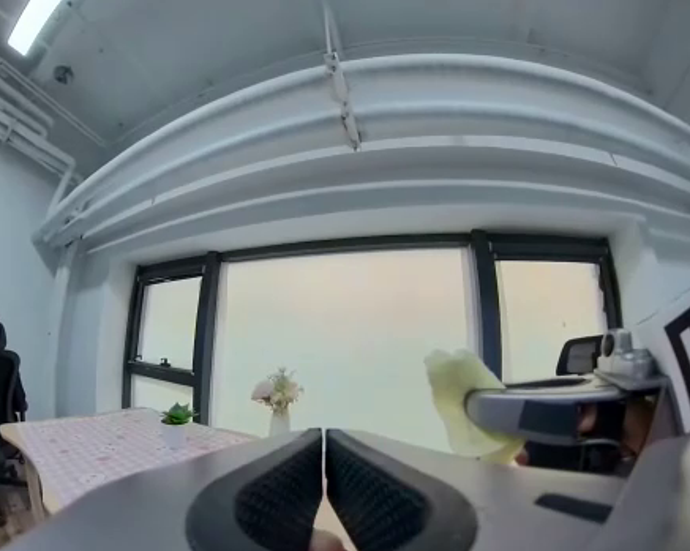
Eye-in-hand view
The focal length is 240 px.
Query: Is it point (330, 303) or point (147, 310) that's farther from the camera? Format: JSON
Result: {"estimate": "point (147, 310)"}
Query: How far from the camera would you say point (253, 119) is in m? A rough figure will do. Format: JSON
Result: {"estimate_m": 0.9}
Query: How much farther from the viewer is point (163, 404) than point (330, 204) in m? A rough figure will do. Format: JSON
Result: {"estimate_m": 0.2}
